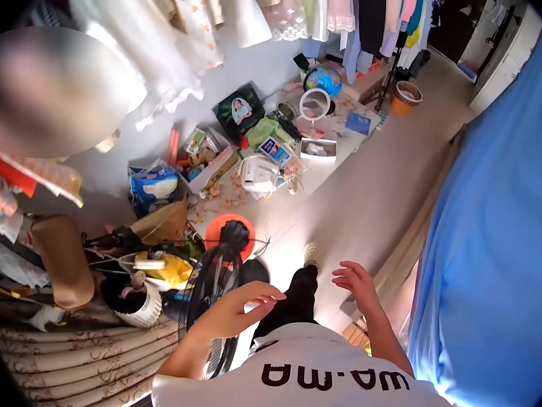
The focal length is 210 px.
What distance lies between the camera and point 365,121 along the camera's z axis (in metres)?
1.039

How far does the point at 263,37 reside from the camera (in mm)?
317

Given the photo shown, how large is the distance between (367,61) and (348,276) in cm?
82.8

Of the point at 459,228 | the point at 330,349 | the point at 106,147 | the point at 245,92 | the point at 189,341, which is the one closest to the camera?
the point at 189,341

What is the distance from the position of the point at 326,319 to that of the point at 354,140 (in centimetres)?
104.8

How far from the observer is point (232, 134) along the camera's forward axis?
1.029m

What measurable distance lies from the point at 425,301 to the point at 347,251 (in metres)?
0.800

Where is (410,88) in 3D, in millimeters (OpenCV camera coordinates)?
(1147, -977, 1260)

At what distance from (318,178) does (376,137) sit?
0.876 metres

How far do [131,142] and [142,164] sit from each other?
0.114 metres

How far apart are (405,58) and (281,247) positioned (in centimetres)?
154.1

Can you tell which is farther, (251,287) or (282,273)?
(282,273)

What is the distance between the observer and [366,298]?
36.6cm

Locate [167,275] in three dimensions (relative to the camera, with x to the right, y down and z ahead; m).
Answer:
(-0.370, 0.250, 0.641)

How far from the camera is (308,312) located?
2.211 ft

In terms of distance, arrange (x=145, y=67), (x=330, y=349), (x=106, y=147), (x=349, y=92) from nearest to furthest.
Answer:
(x=145, y=67) → (x=106, y=147) → (x=330, y=349) → (x=349, y=92)

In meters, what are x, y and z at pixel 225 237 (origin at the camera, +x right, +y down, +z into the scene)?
(-0.202, 0.150, 0.908)

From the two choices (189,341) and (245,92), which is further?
(245,92)

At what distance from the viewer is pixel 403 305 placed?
1.841 feet

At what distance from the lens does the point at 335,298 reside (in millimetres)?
1126

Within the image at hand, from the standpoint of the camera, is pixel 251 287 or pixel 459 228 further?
pixel 459 228

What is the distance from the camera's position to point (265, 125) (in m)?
1.030

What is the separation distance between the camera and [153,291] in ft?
2.115
